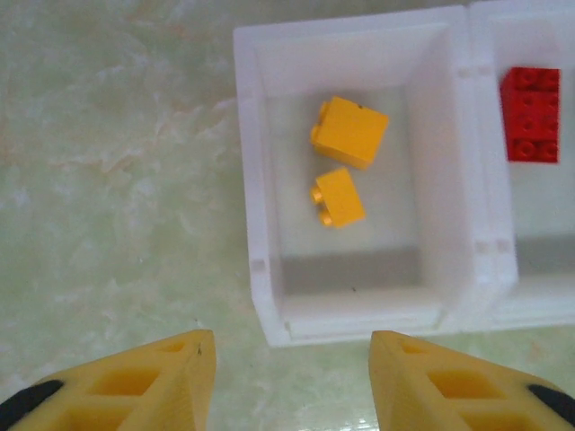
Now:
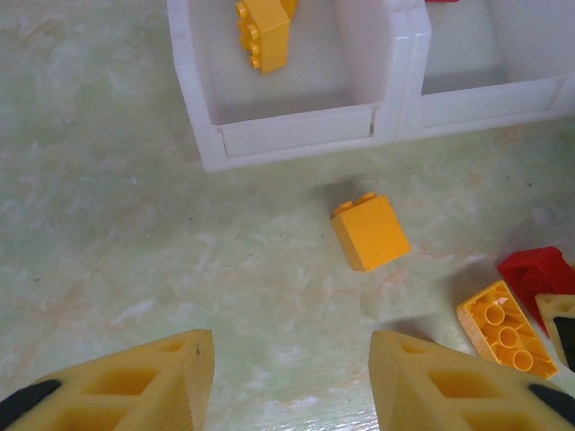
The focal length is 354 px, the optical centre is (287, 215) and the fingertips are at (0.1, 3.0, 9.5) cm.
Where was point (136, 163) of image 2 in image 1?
[202, 308]
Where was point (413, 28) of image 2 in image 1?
[498, 271]
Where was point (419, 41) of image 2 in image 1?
[501, 284]
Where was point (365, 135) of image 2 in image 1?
[429, 329]
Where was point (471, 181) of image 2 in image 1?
[532, 353]
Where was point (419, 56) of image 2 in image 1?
[499, 291]
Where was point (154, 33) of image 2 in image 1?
[226, 174]
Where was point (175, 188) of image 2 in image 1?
[238, 335]
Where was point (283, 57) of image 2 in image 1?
[353, 212]
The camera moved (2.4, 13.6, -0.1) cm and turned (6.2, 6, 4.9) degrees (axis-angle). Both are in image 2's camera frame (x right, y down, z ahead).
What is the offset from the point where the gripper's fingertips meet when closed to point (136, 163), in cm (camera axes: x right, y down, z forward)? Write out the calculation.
In image 1: (202, 308)
Lens distortion: small
Corrected for the turn = (202, 308) rotated by (-6.2, -6, -4.9) degrees = (168, 363)
Disparity in y = 363 - 163 = 200 px
Pixels from centre = 363 - 215 = 148 px
Depth = (focal length * move down - pixels from centre * move ahead) / disparity = (354 * 13.6 - 148 * (-0.1)) / 200 = (4814.4 - (-14.8)) / 200 = 4829.2 / 200 = 24.1 cm
Right of the camera = (x - centre x) * depth / focal length = (136 - 287) * 24.1 / 354 = -10.3 cm
Down from the camera = (y - centre y) * depth / focal length = (163 - 215) * 24.1 / 354 = -3.5 cm
Offset = (right, down, depth) - fingertips = (-10.3, -3.5, 24.1) - (0.1, 3.0, 9.5) = (-10.4, -6.5, 14.6) cm
Would closing now pinch that exact spot? no
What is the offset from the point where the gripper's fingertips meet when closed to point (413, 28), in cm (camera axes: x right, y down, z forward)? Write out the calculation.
In image 1: (498, 271)
Lens distortion: small
Corrected for the turn = (498, 271) rotated by (-6.2, -6, -4.9) degrees = (459, 291)
Disparity in y = 291 - 28 = 263 px
Pixels from centre = 291 - 215 = 76 px
Depth = (focal length * move down - pixels from centre * move ahead) / disparity = (354 * 13.6 - 76 * (-0.1)) / 263 = (4814.4 - (-7.6)) / 263 = 4822 / 263 = 18.3 cm
Right of the camera ~ 6.6 cm
Down from the camera ~ -9.8 cm
Offset = (right, down, depth) - fingertips = (6.6, -9.8, 18.3) - (0.1, 3.0, 9.5) = (6.5, -12.8, 8.8) cm
Would closing now pinch that exact spot? no
